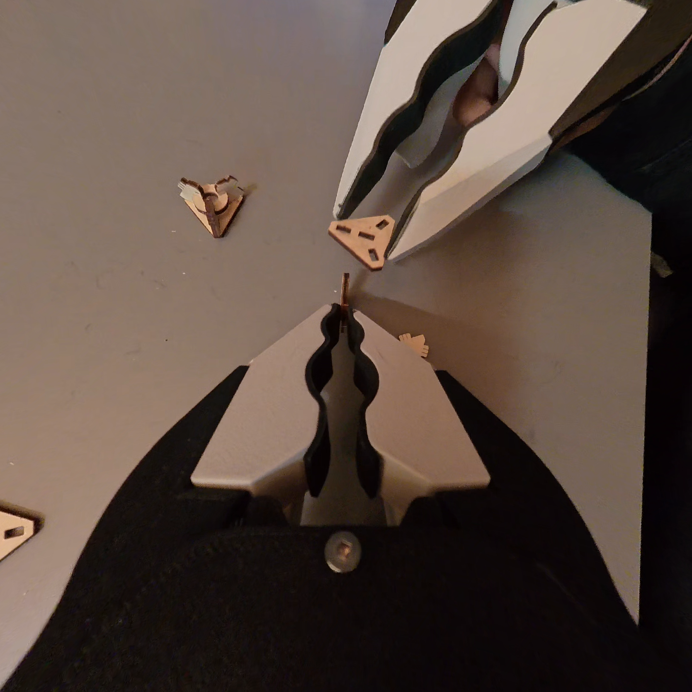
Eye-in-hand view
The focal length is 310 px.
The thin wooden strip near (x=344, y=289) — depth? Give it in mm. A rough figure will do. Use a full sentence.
Looking through the camera, the thin wooden strip near (x=344, y=289) is about 149 millimetres away.
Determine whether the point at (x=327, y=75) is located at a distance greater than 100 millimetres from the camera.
Yes.
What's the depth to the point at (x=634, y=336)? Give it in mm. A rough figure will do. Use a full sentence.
The estimated depth of the point at (x=634, y=336) from the camera is 184 millimetres.
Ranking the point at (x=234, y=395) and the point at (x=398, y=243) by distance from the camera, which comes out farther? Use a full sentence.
Comparing the point at (x=398, y=243) and the point at (x=234, y=395), the more distant object is the point at (x=398, y=243).
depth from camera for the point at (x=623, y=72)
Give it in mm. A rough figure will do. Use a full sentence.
The point at (x=623, y=72) lies at roughly 92 millimetres from the camera.
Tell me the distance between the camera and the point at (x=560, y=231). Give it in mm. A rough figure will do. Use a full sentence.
The distance between the lens and the point at (x=560, y=231) is 198 millimetres.
